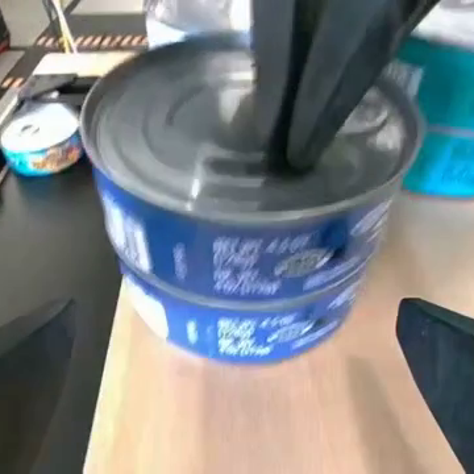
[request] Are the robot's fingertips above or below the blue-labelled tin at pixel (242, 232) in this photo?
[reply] Below.
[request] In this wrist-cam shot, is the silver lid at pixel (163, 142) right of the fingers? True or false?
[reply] False.
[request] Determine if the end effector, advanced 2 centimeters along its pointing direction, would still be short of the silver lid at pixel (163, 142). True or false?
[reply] False.
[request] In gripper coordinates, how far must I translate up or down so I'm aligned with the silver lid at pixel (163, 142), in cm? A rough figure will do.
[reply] 4 centimeters up.
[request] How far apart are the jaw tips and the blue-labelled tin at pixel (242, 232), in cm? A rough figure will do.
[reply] About 3 centimeters.
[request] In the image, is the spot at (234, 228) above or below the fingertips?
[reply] Above.
